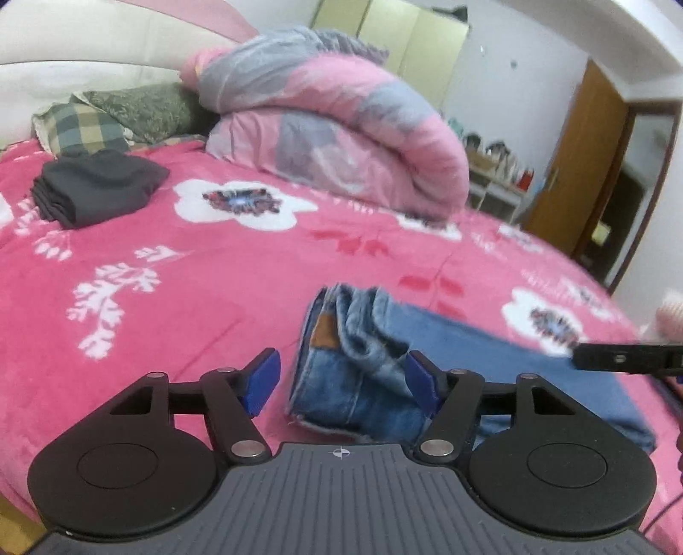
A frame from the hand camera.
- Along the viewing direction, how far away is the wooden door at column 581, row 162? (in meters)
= 1.819
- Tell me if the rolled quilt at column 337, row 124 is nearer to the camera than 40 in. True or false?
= True
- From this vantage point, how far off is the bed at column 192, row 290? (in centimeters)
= 26.8
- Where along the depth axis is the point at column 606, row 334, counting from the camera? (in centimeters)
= 55.6
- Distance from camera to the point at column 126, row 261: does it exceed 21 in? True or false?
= False
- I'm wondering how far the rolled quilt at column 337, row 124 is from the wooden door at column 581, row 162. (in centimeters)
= 223.4
